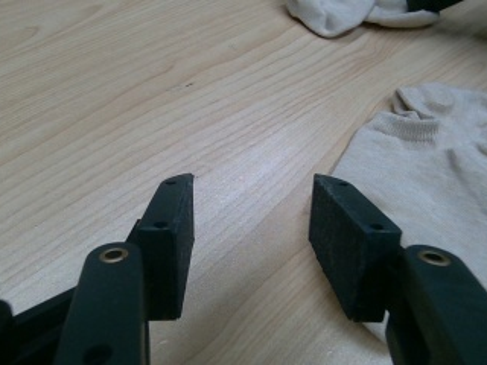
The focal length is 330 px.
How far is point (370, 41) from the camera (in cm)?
24.9
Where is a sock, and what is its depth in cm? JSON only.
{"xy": [331, 17], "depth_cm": 25.3}
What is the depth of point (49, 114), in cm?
18.6
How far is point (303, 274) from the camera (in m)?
0.142
